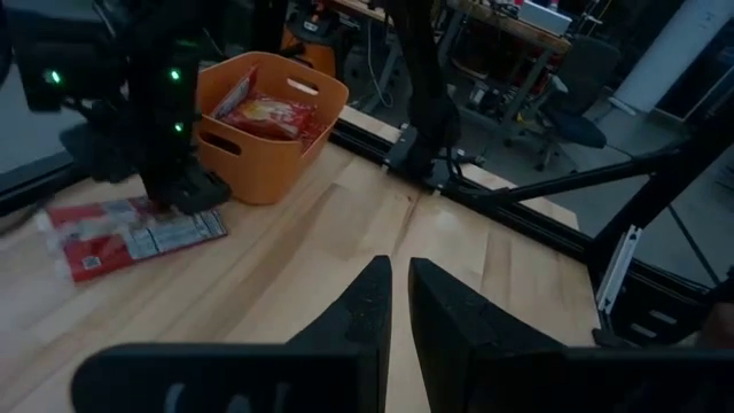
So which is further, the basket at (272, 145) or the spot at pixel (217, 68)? The spot at pixel (217, 68).
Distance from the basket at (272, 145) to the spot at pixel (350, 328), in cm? 41 centimetres.
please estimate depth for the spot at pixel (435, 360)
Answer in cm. 8 centimetres.
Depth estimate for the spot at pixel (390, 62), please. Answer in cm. 326 centimetres.
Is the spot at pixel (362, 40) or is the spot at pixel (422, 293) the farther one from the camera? The spot at pixel (362, 40).
